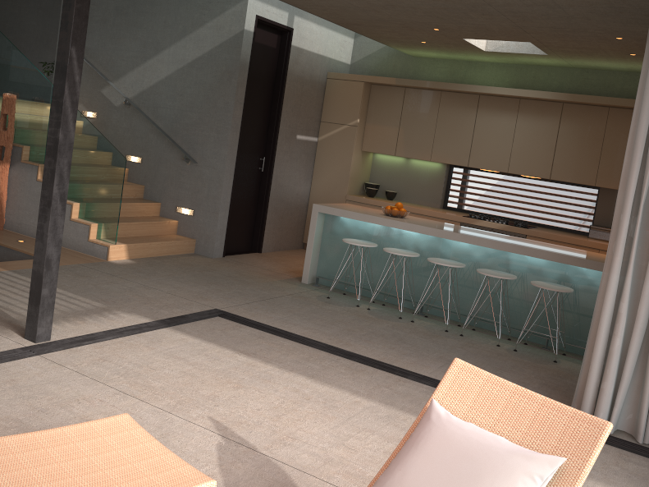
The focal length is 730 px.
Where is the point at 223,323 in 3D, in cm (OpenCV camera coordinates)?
(-85, 67, 612)

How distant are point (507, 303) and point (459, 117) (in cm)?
321

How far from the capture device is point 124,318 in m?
5.73

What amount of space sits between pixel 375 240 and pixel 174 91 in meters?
3.27

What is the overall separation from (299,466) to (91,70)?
298 inches

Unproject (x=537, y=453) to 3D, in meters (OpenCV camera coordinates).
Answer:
(0.73, 0.72, 2.59)

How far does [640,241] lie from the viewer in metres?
4.87

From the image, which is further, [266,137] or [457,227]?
[266,137]

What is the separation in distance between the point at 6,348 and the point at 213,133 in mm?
4579

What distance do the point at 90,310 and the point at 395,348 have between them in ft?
8.24

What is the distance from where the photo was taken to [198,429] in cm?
397

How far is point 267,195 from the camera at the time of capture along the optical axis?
9535 millimetres

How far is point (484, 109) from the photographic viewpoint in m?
9.33

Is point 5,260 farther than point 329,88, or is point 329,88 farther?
point 329,88

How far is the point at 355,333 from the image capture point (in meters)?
6.38

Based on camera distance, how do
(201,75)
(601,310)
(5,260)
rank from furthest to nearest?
(201,75)
(5,260)
(601,310)

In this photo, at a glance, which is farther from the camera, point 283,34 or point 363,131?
point 363,131

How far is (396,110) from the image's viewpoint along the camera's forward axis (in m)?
9.95

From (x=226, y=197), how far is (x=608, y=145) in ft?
15.0

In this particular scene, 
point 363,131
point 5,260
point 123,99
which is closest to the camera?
point 5,260

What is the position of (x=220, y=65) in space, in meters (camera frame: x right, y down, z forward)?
(-1.26, -2.15, 8.61)

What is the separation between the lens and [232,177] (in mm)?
8798

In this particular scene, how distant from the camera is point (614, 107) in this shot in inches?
338
